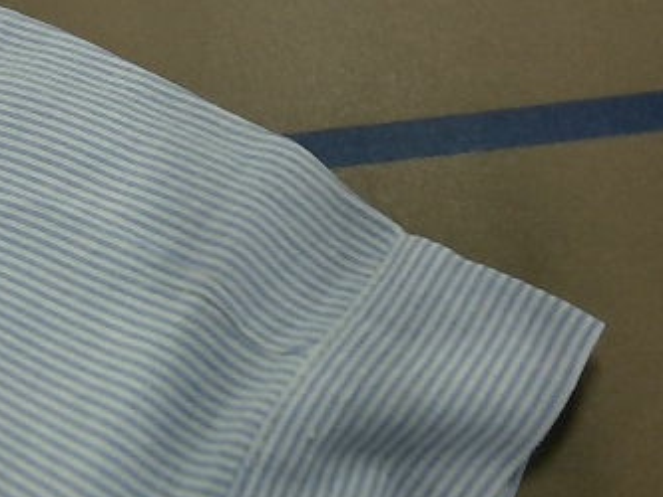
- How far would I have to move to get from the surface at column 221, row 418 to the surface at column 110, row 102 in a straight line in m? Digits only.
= 0.084
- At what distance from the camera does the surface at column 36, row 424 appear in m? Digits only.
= 0.185
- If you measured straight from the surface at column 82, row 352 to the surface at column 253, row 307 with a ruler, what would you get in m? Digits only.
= 0.038
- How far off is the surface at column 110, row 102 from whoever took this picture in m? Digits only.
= 0.218
